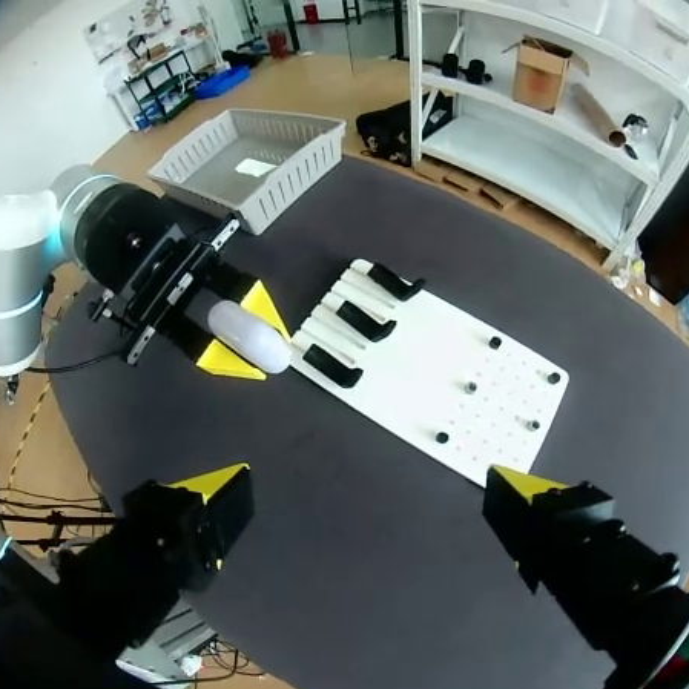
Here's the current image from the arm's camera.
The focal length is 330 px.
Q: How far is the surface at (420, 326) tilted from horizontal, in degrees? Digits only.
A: 0
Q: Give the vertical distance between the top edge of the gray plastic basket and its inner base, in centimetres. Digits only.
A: 7.4
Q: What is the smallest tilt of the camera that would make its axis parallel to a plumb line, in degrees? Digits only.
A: 25
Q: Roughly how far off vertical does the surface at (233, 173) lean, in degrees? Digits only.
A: 89
